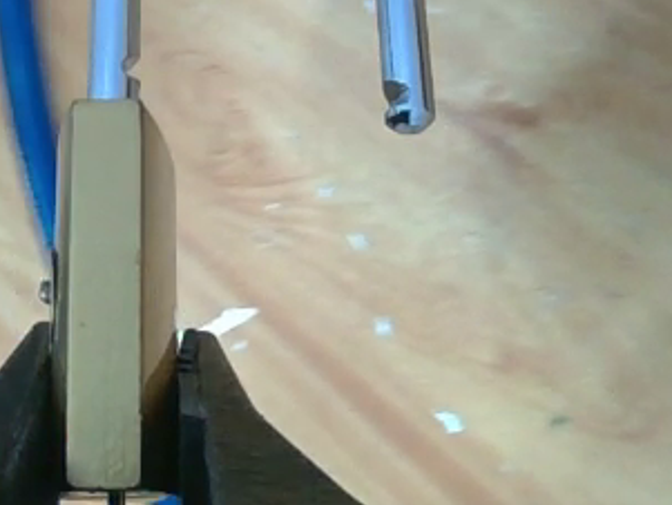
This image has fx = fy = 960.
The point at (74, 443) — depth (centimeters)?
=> About 9.6 centimeters.
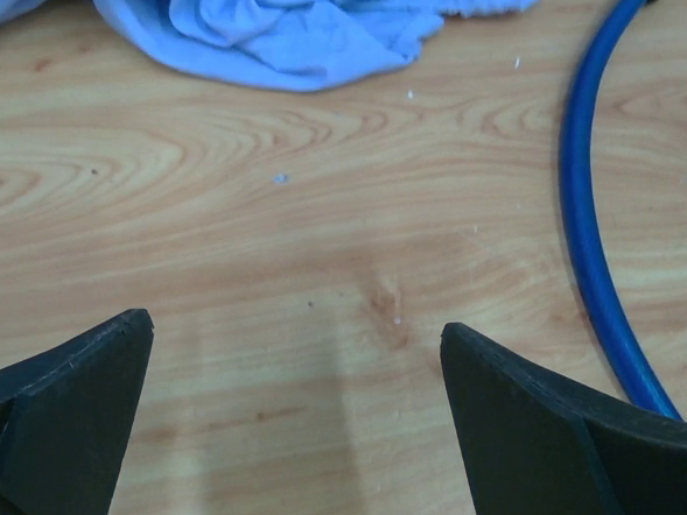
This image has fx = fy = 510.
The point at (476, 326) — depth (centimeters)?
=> About 22.4 centimeters.
